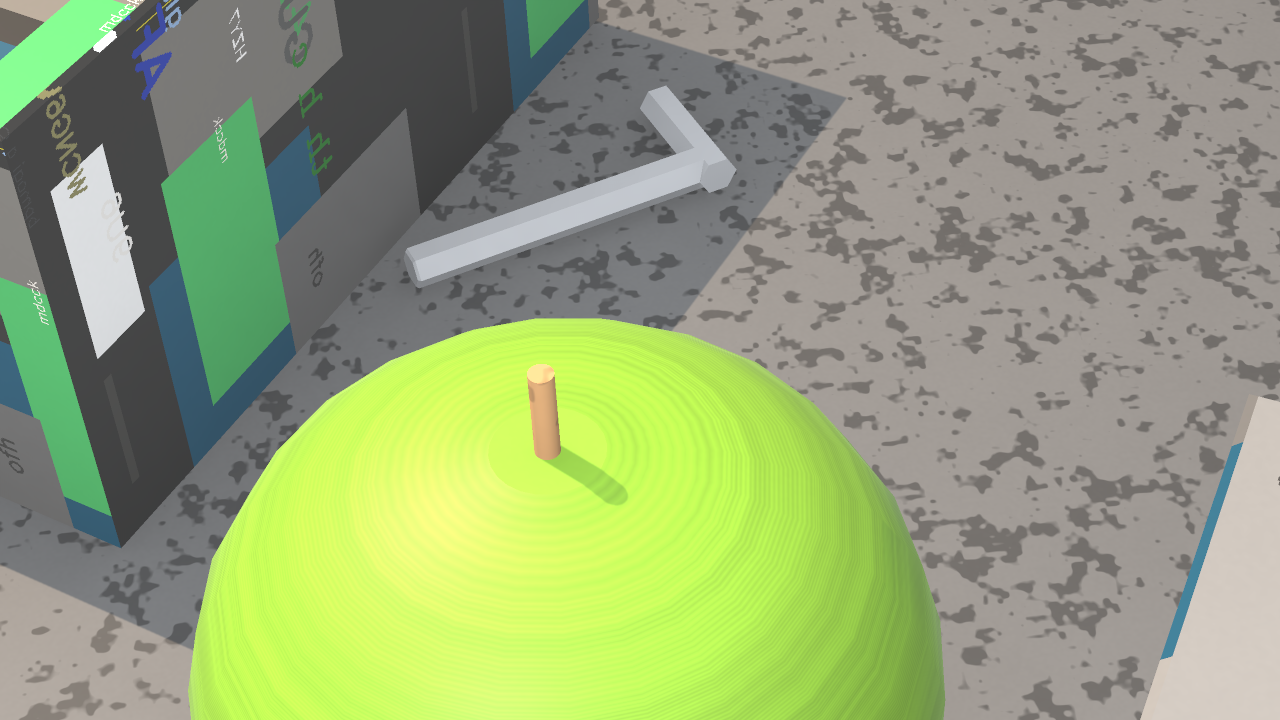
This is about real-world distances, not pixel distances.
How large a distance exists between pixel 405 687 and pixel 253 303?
118mm

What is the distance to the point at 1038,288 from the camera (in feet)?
1.10

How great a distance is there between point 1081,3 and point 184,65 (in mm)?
164

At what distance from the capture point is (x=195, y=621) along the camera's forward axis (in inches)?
11.70

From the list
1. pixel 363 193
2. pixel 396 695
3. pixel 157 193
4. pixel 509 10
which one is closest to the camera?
pixel 396 695

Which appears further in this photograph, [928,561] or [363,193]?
[363,193]

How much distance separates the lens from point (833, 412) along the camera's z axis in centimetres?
32.0

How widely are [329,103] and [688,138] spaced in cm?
6.2

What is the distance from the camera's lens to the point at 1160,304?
0.33 meters

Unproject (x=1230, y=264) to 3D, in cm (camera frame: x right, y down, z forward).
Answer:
(8.6, -1.4, 33.8)

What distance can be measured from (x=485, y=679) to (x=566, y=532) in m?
0.01

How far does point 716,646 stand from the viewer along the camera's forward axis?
0.686 feet

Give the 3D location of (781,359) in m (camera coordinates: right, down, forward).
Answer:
(0.020, 0.000, 0.327)

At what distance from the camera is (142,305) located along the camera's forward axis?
29.2 centimetres

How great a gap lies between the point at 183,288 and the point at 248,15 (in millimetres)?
36

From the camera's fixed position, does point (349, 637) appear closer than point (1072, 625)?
Yes

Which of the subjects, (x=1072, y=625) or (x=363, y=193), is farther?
(x=363, y=193)

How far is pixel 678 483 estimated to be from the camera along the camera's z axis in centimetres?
21.7

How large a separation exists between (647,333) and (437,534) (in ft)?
0.12

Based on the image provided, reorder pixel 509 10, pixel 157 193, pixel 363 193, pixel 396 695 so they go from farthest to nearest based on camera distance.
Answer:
1. pixel 509 10
2. pixel 363 193
3. pixel 157 193
4. pixel 396 695

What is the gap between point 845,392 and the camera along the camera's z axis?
32.2 centimetres

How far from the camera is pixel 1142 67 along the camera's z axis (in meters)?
0.37

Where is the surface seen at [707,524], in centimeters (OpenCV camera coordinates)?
(0.6, 1.5, 21.4)
